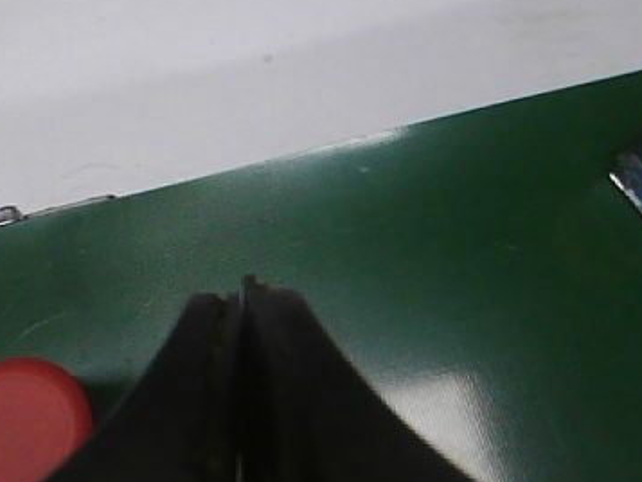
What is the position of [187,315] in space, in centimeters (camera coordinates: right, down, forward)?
(-1.5, 0.9, 10.3)

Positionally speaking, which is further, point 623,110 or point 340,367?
point 623,110

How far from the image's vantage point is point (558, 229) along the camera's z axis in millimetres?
306

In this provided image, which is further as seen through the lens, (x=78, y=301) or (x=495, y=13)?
(x=495, y=13)

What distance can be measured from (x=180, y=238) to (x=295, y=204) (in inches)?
1.63

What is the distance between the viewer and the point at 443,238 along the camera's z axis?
30.5 centimetres

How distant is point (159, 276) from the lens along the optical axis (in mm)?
299

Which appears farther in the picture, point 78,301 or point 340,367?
point 78,301

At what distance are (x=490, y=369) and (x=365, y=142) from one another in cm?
8.5

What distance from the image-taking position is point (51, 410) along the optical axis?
22.7cm

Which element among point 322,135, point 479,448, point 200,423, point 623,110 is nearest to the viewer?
point 200,423

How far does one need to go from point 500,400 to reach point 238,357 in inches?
8.25

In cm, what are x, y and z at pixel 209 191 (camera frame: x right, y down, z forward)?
(-3.9, -1.7, 30.6)

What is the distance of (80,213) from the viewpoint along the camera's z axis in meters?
0.302

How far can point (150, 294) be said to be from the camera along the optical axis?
0.977 ft

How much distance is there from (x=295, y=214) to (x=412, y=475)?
0.235 metres

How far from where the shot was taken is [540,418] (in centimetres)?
29.2

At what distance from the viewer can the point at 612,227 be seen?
30.7 cm

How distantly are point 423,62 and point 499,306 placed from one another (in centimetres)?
13.8

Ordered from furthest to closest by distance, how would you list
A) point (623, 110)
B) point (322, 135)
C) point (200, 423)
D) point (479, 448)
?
point (322, 135)
point (623, 110)
point (479, 448)
point (200, 423)

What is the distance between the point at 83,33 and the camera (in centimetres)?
39.3

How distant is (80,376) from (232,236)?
6.8 cm

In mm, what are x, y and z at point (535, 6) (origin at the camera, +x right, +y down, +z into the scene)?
(96, -106, 402)
